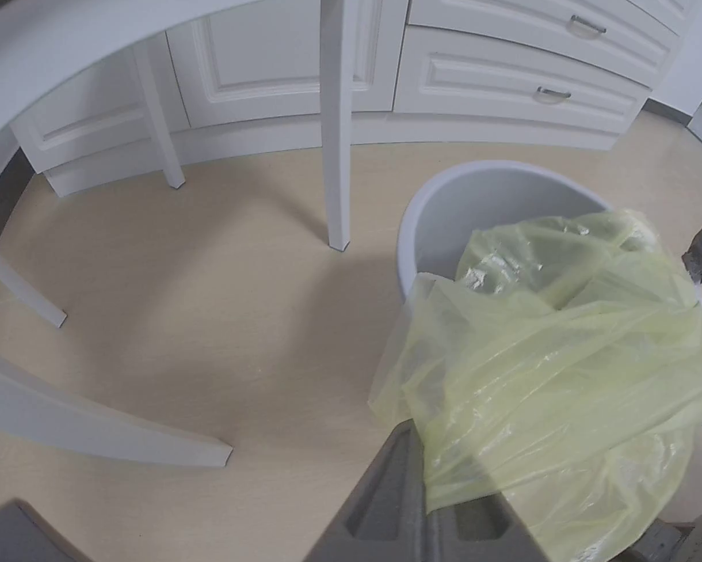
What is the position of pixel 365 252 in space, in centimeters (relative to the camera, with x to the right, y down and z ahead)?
(2.2, -4.5, 47.1)

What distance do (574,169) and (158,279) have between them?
970mm

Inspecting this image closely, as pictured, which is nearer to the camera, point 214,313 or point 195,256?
point 214,313

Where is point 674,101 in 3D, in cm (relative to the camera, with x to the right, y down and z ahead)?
(198.1, -118.5, 97.8)

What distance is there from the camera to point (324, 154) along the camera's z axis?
1.084ft

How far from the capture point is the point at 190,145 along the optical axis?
22.03 inches

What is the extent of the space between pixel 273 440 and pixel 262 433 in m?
0.015

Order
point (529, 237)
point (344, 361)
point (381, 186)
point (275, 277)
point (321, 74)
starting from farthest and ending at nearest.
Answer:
point (381, 186), point (275, 277), point (344, 361), point (321, 74), point (529, 237)

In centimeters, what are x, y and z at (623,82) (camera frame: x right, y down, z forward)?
(69.1, -54.4, 47.7)

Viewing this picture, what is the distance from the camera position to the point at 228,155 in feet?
1.974

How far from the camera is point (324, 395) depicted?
0.356m

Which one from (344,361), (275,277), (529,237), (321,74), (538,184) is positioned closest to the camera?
(529,237)

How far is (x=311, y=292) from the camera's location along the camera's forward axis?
0.433 meters

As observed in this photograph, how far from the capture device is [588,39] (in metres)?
0.397

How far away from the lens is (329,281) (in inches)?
17.38

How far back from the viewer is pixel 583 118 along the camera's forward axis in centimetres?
59.2

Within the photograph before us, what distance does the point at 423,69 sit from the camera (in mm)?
488

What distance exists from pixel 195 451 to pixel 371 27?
62.9 cm

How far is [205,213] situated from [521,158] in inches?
28.60

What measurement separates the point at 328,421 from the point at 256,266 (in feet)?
0.812

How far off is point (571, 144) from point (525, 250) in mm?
831

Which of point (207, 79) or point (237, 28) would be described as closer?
point (237, 28)
